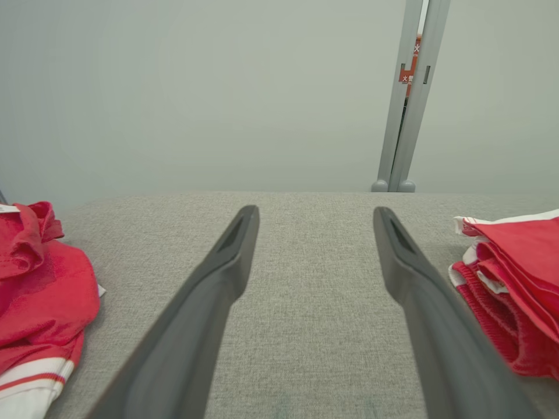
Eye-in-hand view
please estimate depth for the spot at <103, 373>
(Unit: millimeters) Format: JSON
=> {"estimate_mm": 187}
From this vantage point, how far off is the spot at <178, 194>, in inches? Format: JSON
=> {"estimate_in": 15.1}
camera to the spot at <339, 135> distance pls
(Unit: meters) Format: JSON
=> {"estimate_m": 0.611}
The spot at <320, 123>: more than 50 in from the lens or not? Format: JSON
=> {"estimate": false}
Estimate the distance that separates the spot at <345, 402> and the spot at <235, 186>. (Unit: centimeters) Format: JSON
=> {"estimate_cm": 58.1}
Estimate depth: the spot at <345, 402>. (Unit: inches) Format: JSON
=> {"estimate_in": 6.4}
